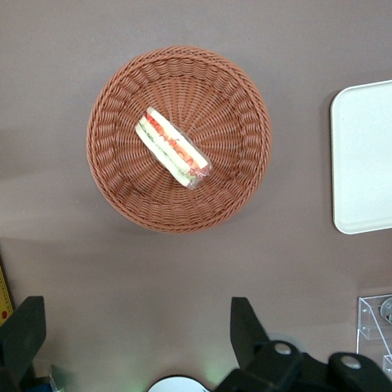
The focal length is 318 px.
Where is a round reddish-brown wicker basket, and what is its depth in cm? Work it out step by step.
Pixel: (225, 109)
Endpoints: (178, 46), (178, 232)
Span in pixels = 232 − 46 = 186 px
Physical span ≈ 29.0 cm
Distance from the camera = focal length × physical span ÷ span in pixels = 318 × 29.0 ÷ 186 = 49.6 cm
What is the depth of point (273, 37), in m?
0.510
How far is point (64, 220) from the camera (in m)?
0.592
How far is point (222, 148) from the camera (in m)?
0.542
